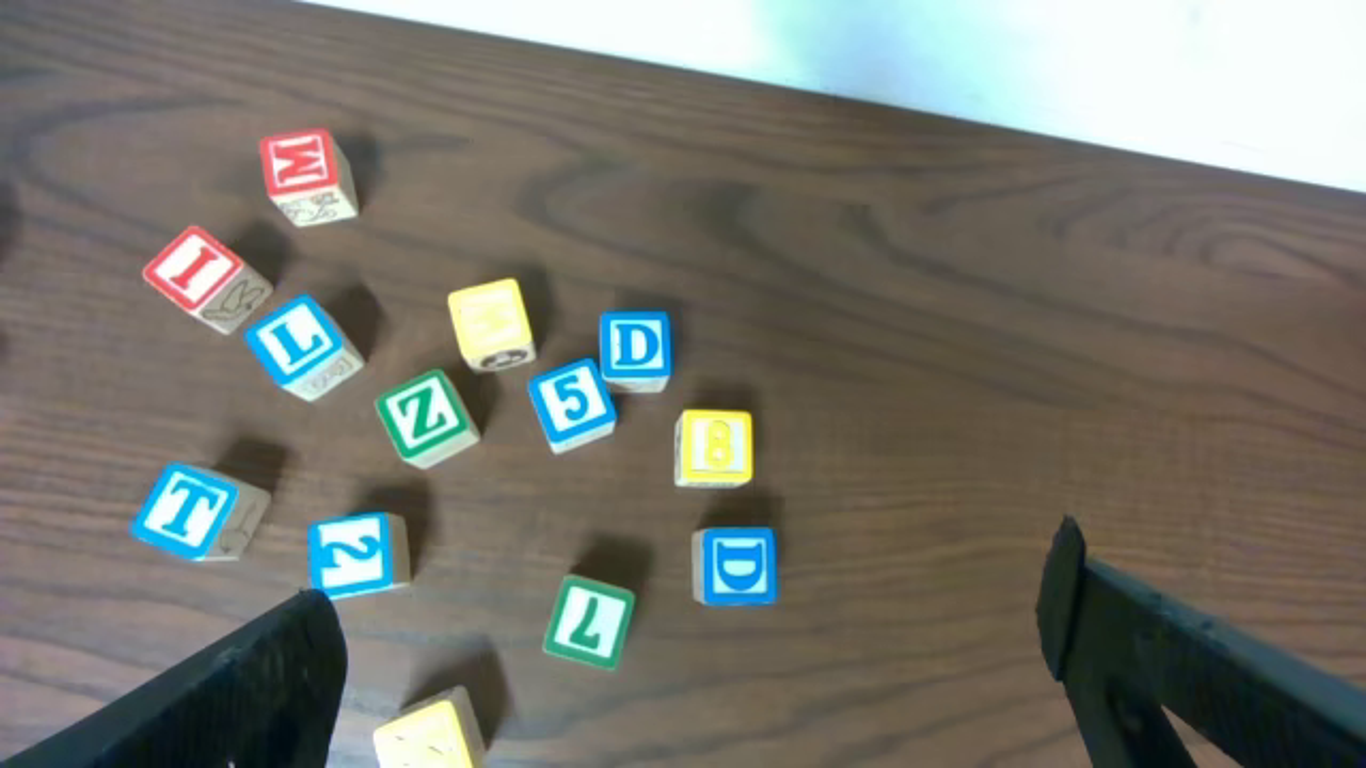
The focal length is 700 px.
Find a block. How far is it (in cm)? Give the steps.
Pixel: (201, 276)
Edge pixels: (184, 309), (231, 251)
Size in the image = sqrt((231 - 184)^2 + (309 - 251)^2) = 75 px
Physical size: about 3.0 cm
Distance from the camera = focal length * physical size / size in the image = 700 * 3.0 / 75 = 28.0 cm
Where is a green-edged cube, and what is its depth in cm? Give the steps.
Pixel: (585, 636)
Edge pixels: (579, 660), (600, 583)
Size in the image = sqrt((600 - 579)^2 + (660 - 583)^2) = 80 px
Physical size: about 3.0 cm
Distance from the camera = focal length * physical size / size in the image = 700 * 3.0 / 80 = 26.2 cm
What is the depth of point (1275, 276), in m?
0.401
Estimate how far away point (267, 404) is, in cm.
30.9
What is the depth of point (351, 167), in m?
0.341
